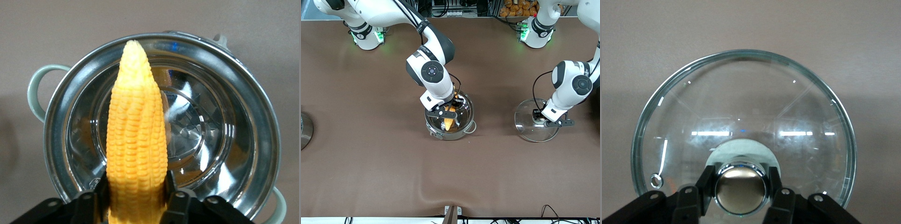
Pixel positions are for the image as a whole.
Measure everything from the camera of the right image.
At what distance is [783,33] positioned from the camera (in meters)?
0.205

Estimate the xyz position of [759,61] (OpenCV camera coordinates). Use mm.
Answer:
(7, -59, 202)

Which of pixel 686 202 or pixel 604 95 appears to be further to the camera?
pixel 604 95

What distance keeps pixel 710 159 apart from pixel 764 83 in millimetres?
101

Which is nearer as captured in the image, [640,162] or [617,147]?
[640,162]

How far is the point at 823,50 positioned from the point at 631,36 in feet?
0.728

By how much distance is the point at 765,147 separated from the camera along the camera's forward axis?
0.508 ft

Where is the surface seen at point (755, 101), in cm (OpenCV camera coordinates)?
(0.2, -1.5, 20.7)

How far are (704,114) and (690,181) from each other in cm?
8.9

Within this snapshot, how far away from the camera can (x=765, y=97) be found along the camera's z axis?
0.206 meters

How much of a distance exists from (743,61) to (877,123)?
0.584 ft

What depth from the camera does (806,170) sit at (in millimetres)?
217

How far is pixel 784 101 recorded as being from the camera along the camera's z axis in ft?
0.679

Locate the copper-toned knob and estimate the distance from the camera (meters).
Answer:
(740,188), 0.130 meters

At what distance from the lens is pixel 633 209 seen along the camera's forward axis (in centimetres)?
9.5

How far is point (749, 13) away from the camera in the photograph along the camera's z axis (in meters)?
0.203

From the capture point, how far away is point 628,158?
0.225 meters
